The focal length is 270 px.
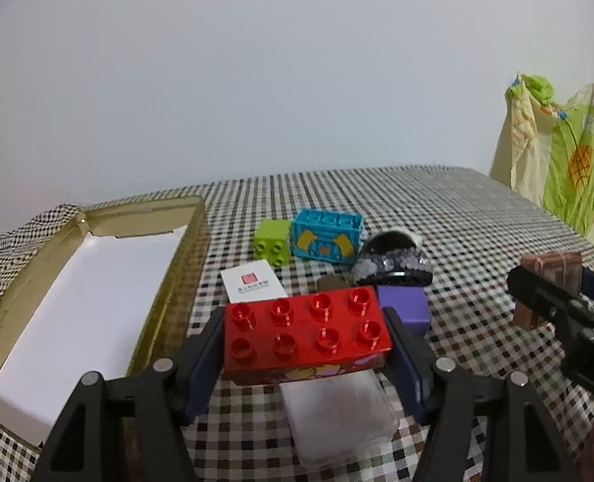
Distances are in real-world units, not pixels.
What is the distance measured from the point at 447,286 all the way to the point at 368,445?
0.15m

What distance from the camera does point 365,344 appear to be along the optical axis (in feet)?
0.29

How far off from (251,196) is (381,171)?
0.25 meters

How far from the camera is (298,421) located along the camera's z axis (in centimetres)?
10.1

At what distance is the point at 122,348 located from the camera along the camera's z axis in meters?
0.15

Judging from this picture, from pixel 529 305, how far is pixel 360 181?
36.8cm

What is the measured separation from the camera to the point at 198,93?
14.31 inches

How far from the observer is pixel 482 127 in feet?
1.56

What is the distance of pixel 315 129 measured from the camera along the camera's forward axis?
1.421 feet

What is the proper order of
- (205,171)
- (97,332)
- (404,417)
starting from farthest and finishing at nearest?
(205,171) → (97,332) → (404,417)

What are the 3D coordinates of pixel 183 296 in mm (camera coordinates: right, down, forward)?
(-79, 39, 174)

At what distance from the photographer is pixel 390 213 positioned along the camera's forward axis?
32.1 centimetres

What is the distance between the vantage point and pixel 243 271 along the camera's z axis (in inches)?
7.56

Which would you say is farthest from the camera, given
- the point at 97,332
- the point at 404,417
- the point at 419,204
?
the point at 419,204

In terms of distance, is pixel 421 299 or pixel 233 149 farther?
pixel 233 149

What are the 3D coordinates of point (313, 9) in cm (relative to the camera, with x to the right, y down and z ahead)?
(2.1, -37.1, 31.4)

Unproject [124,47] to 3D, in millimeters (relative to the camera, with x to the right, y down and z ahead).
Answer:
(-283, -310, 282)

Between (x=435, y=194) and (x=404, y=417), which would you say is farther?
(x=435, y=194)

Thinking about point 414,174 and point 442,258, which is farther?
point 414,174

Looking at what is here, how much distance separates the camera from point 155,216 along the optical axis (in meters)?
0.26

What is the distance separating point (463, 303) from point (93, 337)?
0.29m

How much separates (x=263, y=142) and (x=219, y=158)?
80 millimetres

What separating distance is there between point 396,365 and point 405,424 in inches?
2.60
